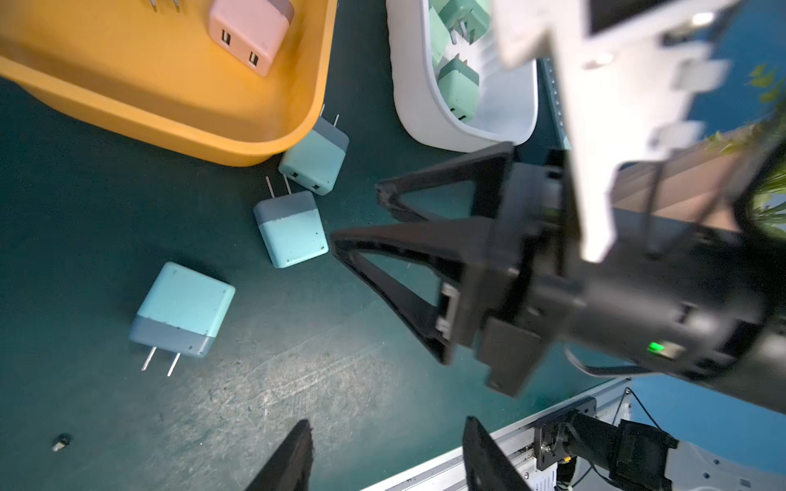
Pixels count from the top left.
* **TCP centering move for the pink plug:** Left 8.9 centimeters; up 13.6 centimeters
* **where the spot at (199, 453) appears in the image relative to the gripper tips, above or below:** Below
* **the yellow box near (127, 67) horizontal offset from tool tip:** Left 15.5 centimeters
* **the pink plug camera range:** 17.7 centimeters
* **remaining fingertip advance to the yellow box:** 13.2 centimeters
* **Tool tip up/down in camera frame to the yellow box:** Up
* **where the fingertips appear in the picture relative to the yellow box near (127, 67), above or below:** Below
